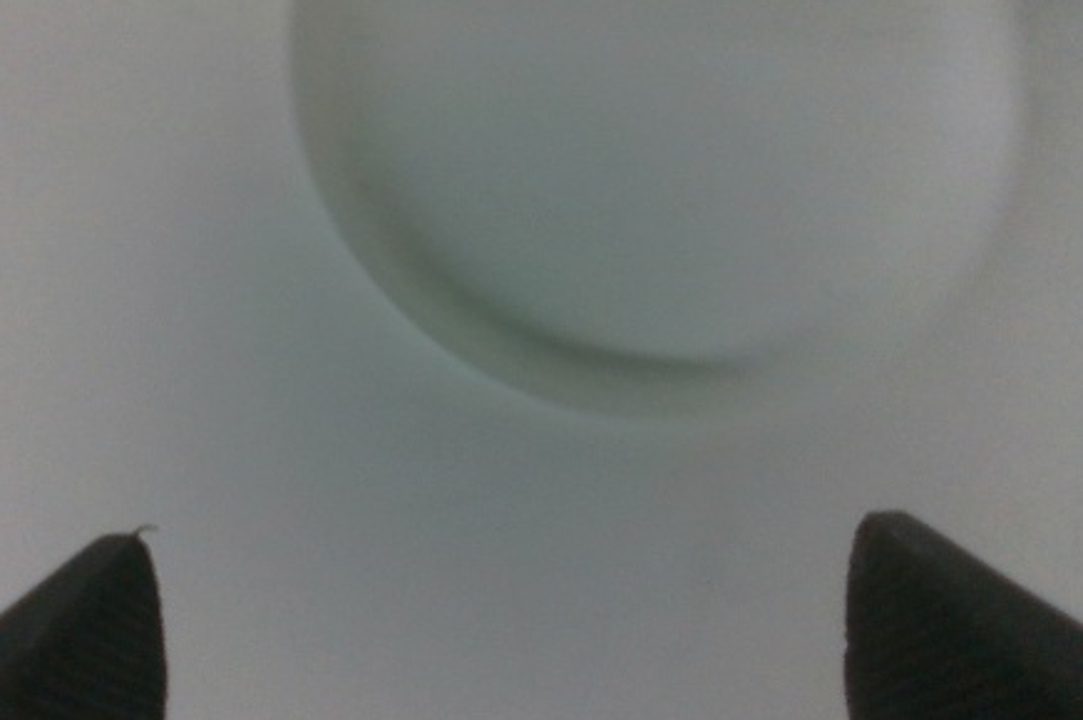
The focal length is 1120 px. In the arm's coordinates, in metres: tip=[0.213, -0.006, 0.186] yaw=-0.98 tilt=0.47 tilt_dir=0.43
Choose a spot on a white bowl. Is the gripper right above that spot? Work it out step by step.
White bowl: at (657, 117)
Where the gripper would land: (442, 503)
Gap right in the image ≈ 0.061 m
Gap up in the image ≈ 0.101 m
Image right, in the arm's axes = (cos(yaw), sin(yaw)) = (cos(-0.98), sin(-0.98)) = (0.557, -0.830)
Image up, in the arm's axes = (-sin(yaw), cos(yaw)) = (0.830, 0.557)
Move = gap right × image right + gap up × image up = 0.061 × (0.557, -0.830) + 0.101 × (0.830, 0.557) = (0.118, 0.006) m
Target = tip + move = (0.213, -0.006) + (0.118, 0.006) = (0.331, 0.000) m
Length of the move = √(0.118² + 0.006²) = 0.118 m
Lined up (within 0.02 m)? 0.118 ≥ 0.02, so no
